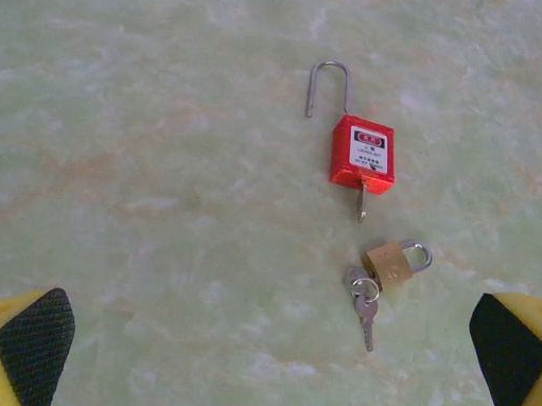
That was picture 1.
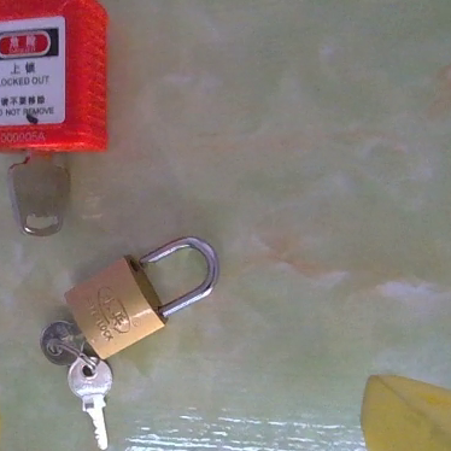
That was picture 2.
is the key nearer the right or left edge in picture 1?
Right.
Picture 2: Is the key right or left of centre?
Left.
